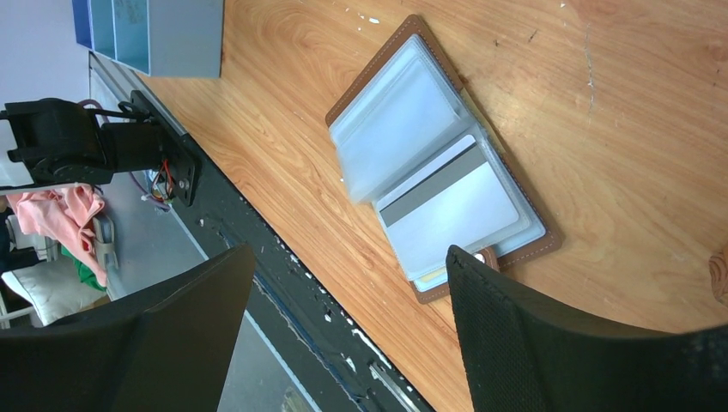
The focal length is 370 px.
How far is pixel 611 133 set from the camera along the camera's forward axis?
0.17 m

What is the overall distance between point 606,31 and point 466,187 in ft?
0.32

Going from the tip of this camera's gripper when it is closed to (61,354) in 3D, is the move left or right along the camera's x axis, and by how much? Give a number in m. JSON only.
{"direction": "left", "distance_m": 0.040}

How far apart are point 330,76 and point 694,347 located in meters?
0.27

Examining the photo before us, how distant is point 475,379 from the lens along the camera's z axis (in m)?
0.11

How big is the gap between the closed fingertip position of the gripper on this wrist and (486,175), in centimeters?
9.8

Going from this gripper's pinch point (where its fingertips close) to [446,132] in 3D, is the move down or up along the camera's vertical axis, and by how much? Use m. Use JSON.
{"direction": "up", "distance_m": 0.060}

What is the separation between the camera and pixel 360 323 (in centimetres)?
30.7

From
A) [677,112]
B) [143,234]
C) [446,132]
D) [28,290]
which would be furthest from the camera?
[28,290]

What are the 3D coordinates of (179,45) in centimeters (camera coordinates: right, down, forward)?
(-16.7, -14.6, 33.7)

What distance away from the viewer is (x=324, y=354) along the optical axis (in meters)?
0.35

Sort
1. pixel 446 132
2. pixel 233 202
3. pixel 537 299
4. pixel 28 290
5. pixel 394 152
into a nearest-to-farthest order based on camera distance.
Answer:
pixel 537 299 → pixel 446 132 → pixel 394 152 → pixel 233 202 → pixel 28 290

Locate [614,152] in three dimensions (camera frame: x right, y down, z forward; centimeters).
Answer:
(11.9, -2.4, 17.1)

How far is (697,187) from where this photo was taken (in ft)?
0.51

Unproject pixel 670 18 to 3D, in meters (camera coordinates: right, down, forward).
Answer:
(0.127, -0.076, 0.150)

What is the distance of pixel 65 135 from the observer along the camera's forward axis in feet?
1.27

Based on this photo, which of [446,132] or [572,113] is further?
[446,132]

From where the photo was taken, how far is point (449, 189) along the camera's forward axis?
8.56 inches

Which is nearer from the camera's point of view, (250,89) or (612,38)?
(612,38)

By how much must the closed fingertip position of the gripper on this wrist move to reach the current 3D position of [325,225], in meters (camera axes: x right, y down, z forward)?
(-0.024, -0.001, 0.166)

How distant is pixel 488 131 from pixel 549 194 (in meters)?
0.05

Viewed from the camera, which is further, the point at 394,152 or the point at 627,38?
the point at 394,152

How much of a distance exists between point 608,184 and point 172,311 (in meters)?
0.19

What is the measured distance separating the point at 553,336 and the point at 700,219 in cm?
14.3

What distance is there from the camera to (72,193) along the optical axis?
773mm

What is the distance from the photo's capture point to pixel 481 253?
0.688 ft

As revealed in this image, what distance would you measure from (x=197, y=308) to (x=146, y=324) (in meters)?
0.02
